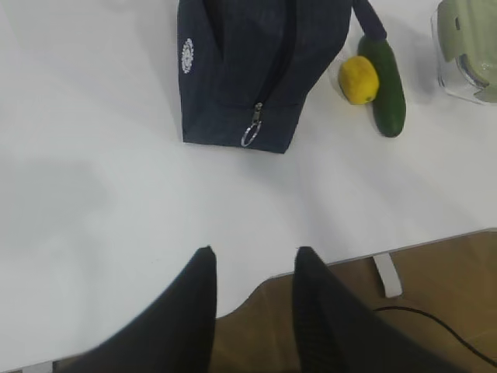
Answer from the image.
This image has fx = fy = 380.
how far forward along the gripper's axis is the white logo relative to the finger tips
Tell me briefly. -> About 351 mm, forward only.
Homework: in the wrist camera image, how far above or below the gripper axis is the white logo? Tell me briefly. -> Move 46 mm up.
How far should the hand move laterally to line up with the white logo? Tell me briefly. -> 74 mm left, approximately.
